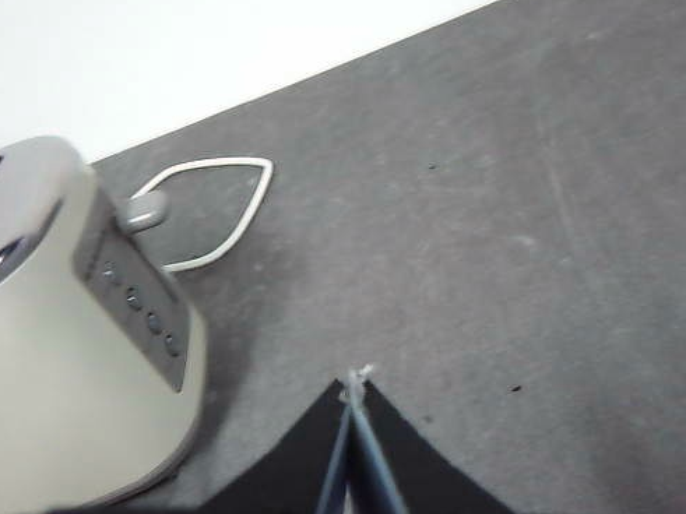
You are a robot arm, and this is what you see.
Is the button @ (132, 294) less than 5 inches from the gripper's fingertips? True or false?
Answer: false
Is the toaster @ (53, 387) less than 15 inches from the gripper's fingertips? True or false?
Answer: true
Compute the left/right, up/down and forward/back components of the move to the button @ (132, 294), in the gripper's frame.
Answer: left: 5.1 inches, down: 2.7 inches, forward: 8.3 inches
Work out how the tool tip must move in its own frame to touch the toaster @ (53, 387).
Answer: left: 6.0 inches, down: 3.7 inches, forward: 6.1 inches
